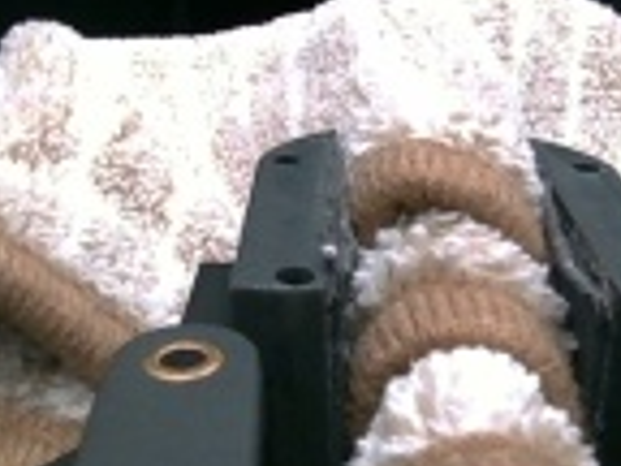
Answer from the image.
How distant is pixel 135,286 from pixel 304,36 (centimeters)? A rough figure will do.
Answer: 6 cm
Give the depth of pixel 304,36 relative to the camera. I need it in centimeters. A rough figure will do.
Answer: 16 cm
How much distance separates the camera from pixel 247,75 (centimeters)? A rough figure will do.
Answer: 16 cm
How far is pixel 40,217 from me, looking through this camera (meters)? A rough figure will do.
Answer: 0.12 m
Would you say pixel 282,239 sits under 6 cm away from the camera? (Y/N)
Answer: N
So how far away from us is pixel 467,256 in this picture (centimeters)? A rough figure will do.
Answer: 9 cm
